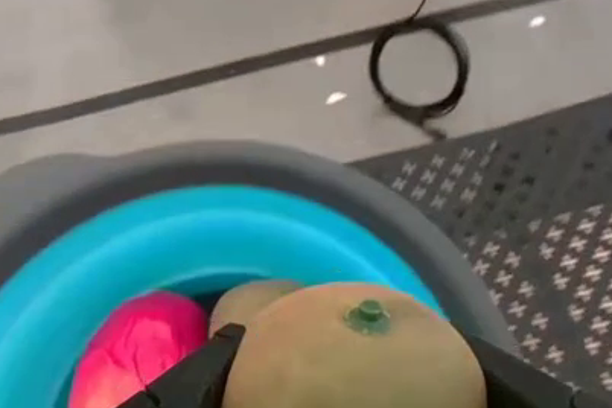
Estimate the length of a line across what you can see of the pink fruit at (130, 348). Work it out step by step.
True size: about 5.6 cm
Opposite edges: (70, 395), (192, 301)
Size in the image = sqrt((192 - 70)^2 + (395 - 301)^2) = 154 px
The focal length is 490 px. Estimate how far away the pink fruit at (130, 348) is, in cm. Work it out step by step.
Distance from the camera = focal length * true size / size in the image = 490 * 5.6 / 154 = 17.8 cm
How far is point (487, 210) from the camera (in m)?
0.241
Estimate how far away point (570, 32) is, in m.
1.595
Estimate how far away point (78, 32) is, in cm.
172.4
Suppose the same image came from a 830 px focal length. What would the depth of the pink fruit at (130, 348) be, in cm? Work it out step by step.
Distance from the camera = focal length * true size / size in the image = 830 * 5.6 / 154 = 30.2 cm
